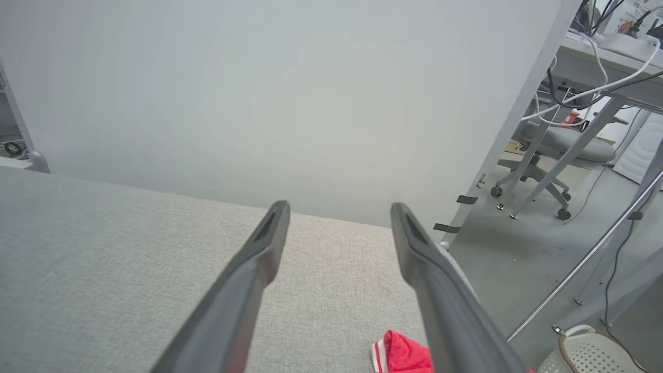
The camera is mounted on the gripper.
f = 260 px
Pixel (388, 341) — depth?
About 10.3 inches.
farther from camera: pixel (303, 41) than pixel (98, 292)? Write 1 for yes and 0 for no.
1
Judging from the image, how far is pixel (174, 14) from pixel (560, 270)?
About 66.3 inches.
